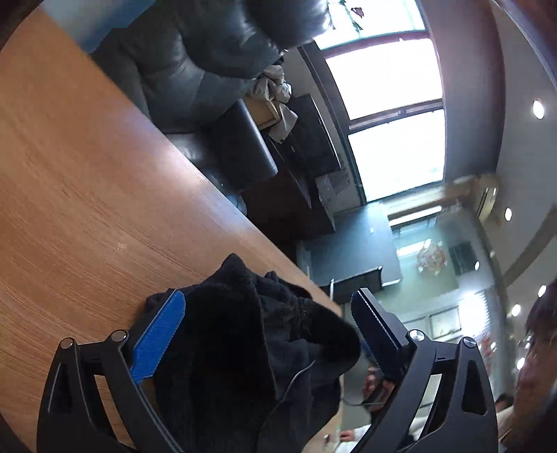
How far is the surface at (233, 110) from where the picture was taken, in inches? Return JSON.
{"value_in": 31.1}
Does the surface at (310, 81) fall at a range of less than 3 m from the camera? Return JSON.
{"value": true}
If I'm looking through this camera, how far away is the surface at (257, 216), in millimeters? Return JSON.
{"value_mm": 1694}
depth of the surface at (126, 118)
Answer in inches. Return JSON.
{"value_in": 7.8}
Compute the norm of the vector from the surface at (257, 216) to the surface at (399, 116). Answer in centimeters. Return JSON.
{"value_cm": 153.9}
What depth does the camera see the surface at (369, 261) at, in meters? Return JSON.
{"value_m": 2.170}
